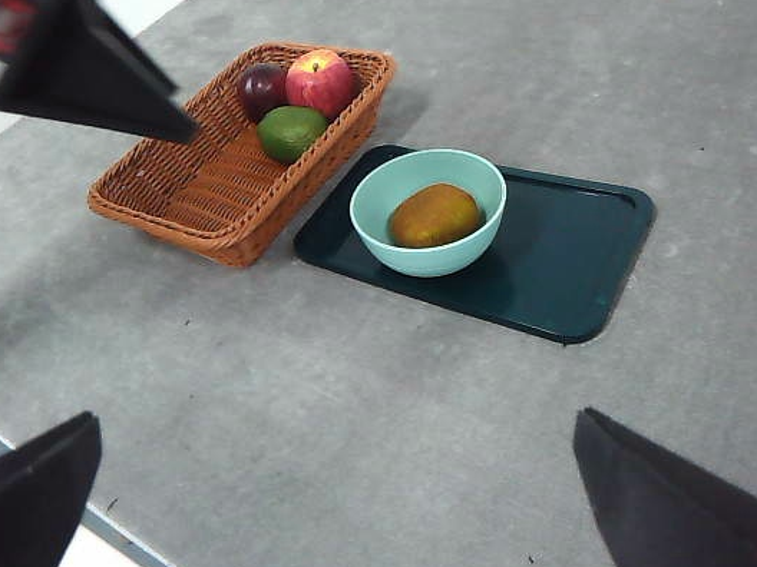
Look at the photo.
Q1. If you ran np.flipud on the photo, which side would the plate at (x=555, y=257) appear on, right or left?
A1. right

Q2. Tapping the plate at (x=555, y=257) on its left edge sends it which way, away from the centre or toward the centre of the image?
A2. away from the centre

Q3. If only the gripper can be moved, which way, left or right, should it go in the camera image to line up with the yellow-brown fruit?
A3. right

